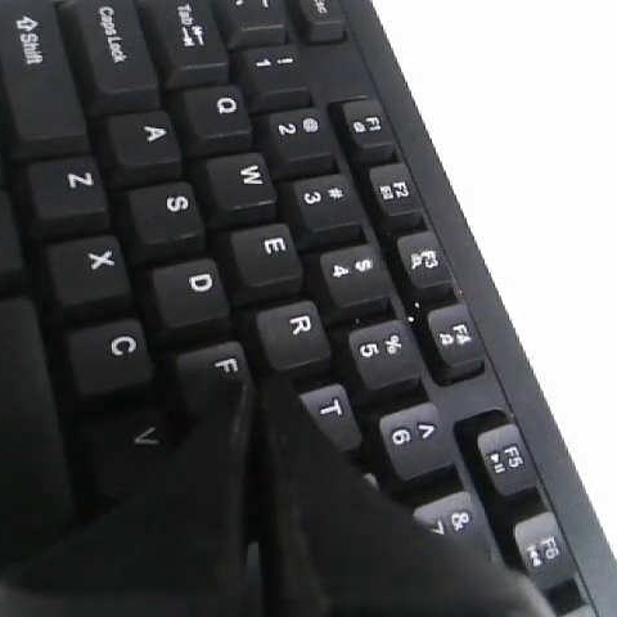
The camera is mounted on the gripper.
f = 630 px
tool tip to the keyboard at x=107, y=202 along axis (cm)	4
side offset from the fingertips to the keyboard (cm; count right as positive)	-3
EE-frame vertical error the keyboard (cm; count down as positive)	-4
